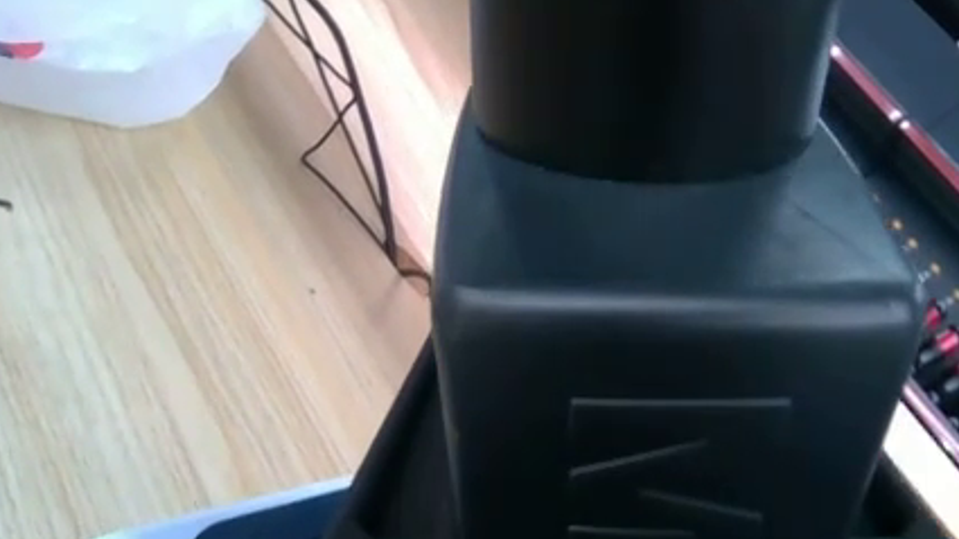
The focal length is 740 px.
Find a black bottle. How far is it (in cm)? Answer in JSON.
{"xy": [675, 289], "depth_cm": 5.4}
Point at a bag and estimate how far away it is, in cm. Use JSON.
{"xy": [89, 30], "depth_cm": 21.8}
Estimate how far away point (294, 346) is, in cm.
30.6
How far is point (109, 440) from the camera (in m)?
0.195
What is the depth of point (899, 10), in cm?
218.8
